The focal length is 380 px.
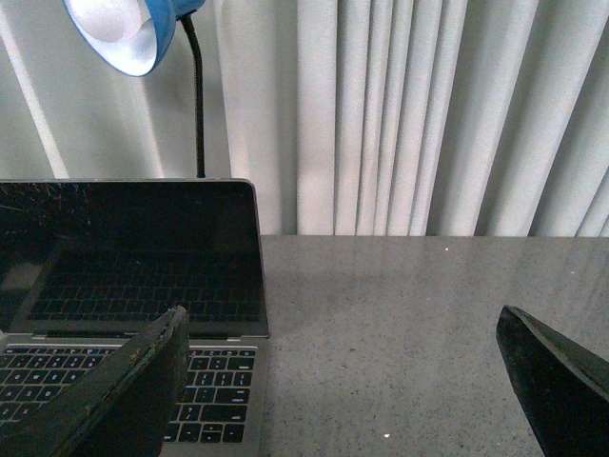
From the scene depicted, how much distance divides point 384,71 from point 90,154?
0.453 meters

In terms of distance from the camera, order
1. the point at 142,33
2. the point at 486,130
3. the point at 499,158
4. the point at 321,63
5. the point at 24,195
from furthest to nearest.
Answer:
the point at 499,158 → the point at 486,130 → the point at 321,63 → the point at 142,33 → the point at 24,195

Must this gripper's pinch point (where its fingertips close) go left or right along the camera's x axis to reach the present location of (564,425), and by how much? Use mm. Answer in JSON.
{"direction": "right", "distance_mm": 46}

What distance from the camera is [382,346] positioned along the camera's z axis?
425 mm

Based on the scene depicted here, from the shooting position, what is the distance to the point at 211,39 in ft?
1.642

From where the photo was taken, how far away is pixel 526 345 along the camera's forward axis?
89mm

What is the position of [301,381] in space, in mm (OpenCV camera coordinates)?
(-4, 151, 385)

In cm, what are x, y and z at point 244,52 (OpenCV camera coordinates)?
(-7.8, -23.1, 48.3)

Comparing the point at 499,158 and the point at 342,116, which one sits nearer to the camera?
the point at 342,116

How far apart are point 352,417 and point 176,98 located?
0.461 metres

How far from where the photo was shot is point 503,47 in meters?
0.472

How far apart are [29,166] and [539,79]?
78.0 cm

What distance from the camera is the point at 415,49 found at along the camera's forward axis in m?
0.468

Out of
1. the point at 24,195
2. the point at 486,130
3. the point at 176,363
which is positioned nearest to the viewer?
the point at 176,363

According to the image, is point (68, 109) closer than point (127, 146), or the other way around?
point (68, 109)

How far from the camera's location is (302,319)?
1.523ft

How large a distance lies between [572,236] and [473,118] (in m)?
0.283

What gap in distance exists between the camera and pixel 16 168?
1.977ft

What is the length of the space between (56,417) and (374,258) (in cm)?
53.2

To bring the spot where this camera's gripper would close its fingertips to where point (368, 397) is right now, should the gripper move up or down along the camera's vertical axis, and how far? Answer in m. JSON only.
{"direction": "down", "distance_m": 0.138}

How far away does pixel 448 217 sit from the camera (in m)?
0.632

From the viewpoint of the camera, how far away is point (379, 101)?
50.3 centimetres

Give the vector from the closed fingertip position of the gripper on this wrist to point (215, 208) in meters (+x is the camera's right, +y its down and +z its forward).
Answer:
(-0.083, -0.043, 0.217)

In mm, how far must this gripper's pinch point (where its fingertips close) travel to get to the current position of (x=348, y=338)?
352

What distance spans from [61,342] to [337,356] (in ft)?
1.029

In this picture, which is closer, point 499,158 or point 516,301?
point 516,301

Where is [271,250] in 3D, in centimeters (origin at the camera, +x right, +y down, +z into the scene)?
(-5.2, 2.8, 59.3)
